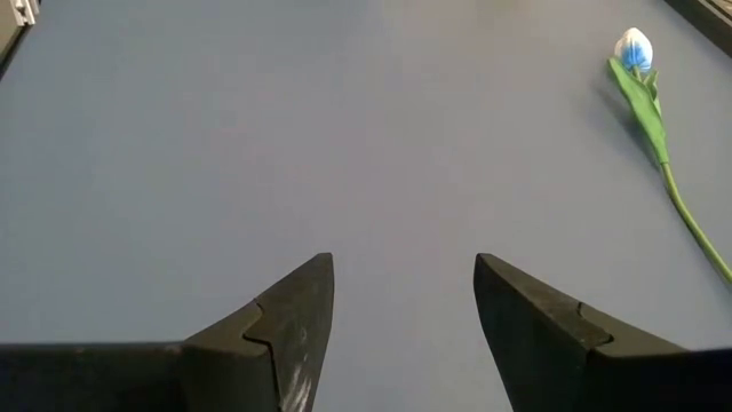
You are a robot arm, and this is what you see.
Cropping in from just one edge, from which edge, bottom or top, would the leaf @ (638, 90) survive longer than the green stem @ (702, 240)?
bottom
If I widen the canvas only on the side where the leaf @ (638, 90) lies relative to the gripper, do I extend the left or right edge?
right
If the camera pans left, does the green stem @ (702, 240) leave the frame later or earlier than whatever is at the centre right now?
earlier
